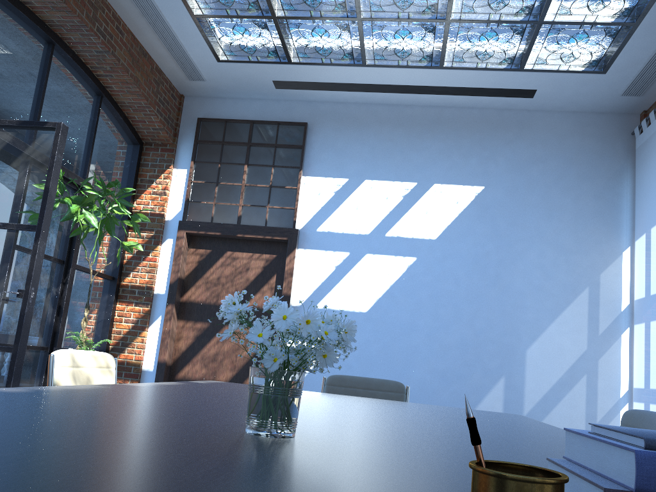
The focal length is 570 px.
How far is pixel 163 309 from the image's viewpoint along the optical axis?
6435 millimetres

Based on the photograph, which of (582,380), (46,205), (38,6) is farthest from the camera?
(582,380)

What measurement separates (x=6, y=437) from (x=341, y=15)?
487cm

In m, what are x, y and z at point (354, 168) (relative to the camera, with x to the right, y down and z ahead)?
(0.30, -1.14, 6.46)

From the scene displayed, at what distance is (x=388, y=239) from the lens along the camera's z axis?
6.26 m

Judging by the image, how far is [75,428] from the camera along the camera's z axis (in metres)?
1.02

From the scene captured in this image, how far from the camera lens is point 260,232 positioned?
6368 millimetres

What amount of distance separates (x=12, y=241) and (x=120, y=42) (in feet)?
8.10

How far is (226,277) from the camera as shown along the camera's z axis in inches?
255

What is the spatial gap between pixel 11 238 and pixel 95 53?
2.26m

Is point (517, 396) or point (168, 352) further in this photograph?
point (168, 352)

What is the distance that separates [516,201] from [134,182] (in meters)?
4.34

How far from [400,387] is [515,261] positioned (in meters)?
3.05

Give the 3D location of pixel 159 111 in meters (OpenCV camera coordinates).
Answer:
(-1.88, -1.75, 6.31)

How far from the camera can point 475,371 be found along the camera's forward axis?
590 cm

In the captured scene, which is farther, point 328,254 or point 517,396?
point 328,254

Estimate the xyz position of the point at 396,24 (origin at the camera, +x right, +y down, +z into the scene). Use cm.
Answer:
(61, -218, 506)

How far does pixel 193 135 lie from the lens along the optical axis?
267 inches

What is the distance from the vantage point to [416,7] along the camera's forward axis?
480cm

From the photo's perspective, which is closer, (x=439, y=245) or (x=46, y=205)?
(x=46, y=205)

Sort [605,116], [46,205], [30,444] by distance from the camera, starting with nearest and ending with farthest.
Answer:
[30,444], [46,205], [605,116]

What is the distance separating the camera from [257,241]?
6505 mm

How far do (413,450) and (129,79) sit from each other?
17.9ft
